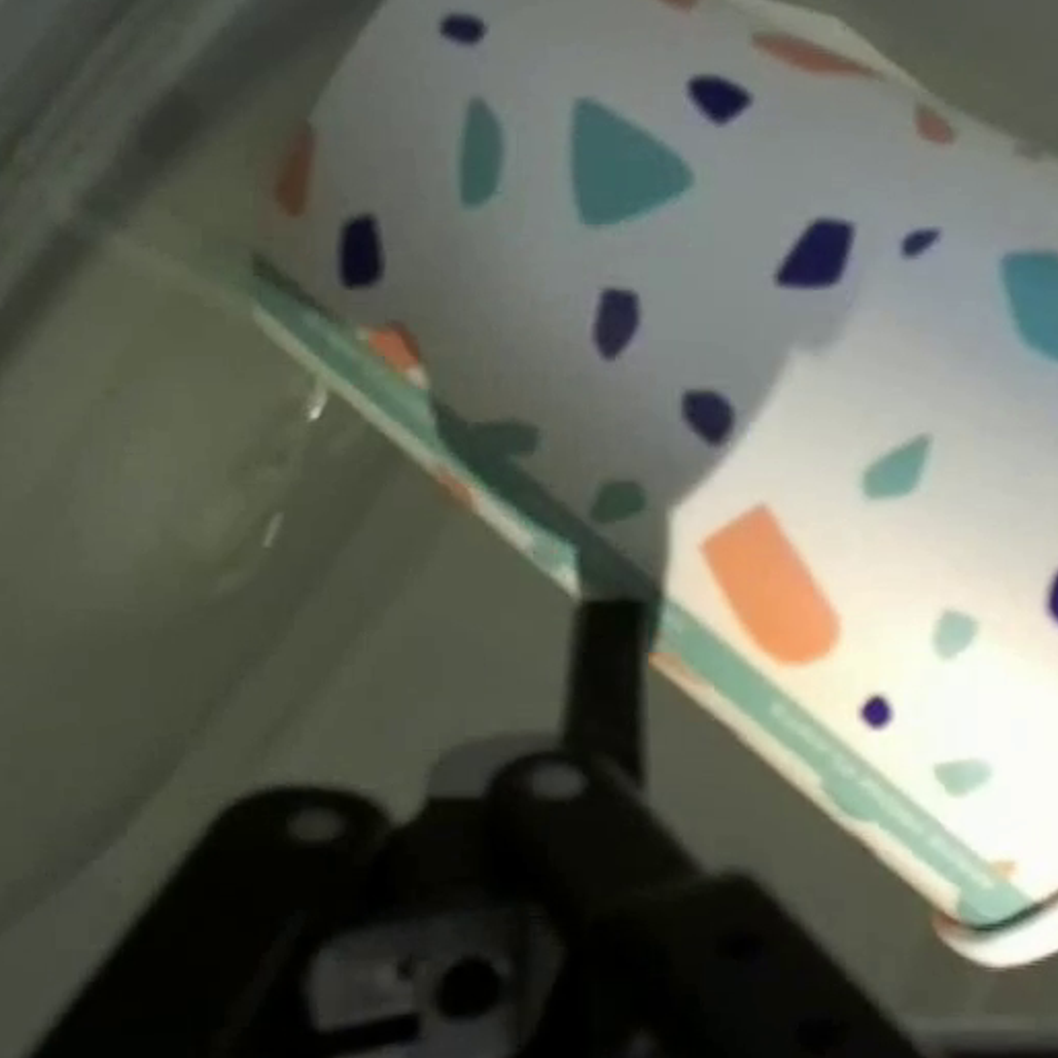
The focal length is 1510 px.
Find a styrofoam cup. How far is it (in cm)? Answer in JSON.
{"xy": [781, 320], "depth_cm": 14.3}
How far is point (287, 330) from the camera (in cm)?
17.7
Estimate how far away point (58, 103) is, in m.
0.12
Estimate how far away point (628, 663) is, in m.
0.14
